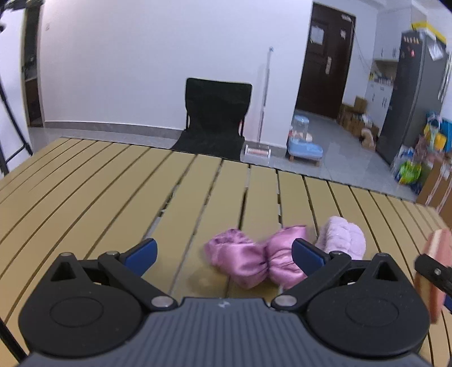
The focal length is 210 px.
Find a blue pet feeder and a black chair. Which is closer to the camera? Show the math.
Blue pet feeder: at (304, 142), depth ≈ 164.5 cm
Black chair: at (215, 118), depth ≈ 112.5 cm
Comparison: 112.5 < 164.5
Answer: black chair
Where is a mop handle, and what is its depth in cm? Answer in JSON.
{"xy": [265, 96], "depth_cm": 144.7}
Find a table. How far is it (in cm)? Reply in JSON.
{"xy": [113, 183], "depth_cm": 34.7}
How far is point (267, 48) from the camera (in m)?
1.245
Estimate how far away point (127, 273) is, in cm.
7.4
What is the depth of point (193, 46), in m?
1.310
